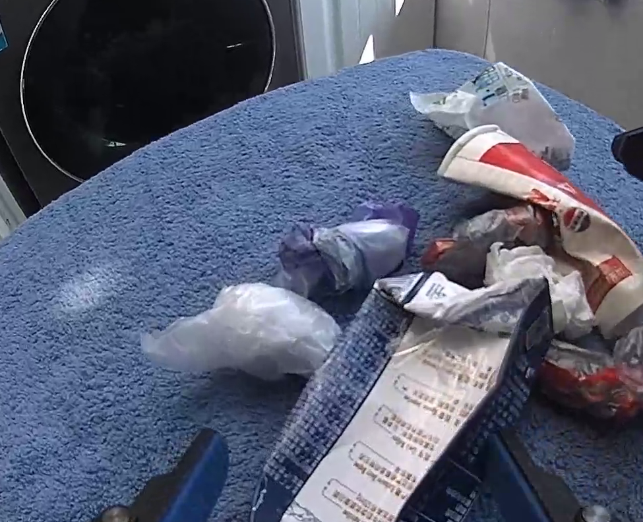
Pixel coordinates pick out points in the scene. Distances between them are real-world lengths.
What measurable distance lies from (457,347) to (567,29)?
0.87 m

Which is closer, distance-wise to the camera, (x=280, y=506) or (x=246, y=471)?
(x=280, y=506)

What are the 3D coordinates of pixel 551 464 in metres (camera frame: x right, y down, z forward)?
(0.085, 0.073, 0.118)

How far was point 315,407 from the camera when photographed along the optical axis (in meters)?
0.12

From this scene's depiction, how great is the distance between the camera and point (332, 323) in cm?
14.9

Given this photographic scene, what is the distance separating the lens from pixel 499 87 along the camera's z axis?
227 millimetres

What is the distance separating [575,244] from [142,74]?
0.71 m

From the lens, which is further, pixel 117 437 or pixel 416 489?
pixel 117 437

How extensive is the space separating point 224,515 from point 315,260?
104 mm

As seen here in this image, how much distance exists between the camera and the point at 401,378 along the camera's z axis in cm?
11.6

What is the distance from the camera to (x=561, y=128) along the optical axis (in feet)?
0.70

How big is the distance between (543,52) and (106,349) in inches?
37.47

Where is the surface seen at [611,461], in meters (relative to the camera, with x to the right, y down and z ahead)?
(0.113, 0.074, 0.113)

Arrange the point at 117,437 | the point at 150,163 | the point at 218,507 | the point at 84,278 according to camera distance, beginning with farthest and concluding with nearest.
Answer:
the point at 150,163 > the point at 84,278 > the point at 117,437 > the point at 218,507

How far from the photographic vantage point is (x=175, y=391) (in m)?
0.16

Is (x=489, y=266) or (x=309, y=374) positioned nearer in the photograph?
(x=309, y=374)

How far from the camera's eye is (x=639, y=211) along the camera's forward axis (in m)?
0.21

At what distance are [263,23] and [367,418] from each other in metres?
0.77

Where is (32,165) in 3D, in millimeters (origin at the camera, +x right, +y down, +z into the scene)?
(-530, -199, 593)

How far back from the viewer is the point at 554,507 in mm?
64

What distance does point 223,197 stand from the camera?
24.8 centimetres

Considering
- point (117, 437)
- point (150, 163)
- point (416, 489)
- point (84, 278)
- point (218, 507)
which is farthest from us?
point (150, 163)

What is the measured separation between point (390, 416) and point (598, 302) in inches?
4.20
